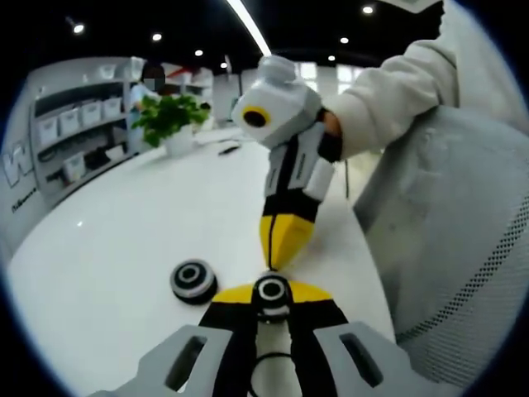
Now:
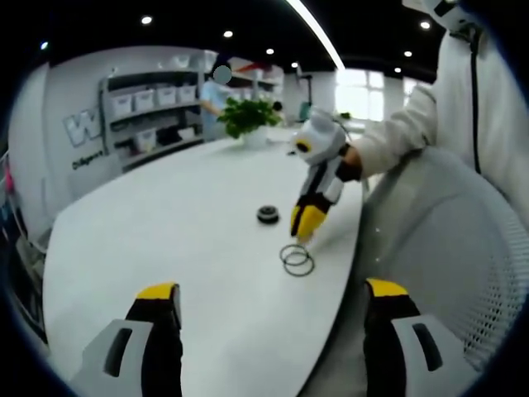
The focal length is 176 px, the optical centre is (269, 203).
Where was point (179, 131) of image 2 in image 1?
[107, 152]
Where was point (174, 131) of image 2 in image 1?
[102, 153]
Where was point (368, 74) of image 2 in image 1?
[299, 66]
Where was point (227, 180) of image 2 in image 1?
[138, 208]
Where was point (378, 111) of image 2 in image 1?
hidden
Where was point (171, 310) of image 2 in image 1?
on the gripper
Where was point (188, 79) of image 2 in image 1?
[114, 92]
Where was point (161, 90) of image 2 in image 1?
[86, 107]
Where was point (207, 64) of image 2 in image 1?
[134, 73]
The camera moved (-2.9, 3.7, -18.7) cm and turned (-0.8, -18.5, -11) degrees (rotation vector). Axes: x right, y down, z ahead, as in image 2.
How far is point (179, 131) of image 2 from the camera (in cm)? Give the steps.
In image 1: (107, 152)
Lens distortion: too large to triangulate
Depth by eye ≈ 224.2 cm
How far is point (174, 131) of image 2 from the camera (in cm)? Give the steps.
In image 1: (102, 153)
Lens distortion: too large to triangulate
Depth by eye ≈ 226.2 cm
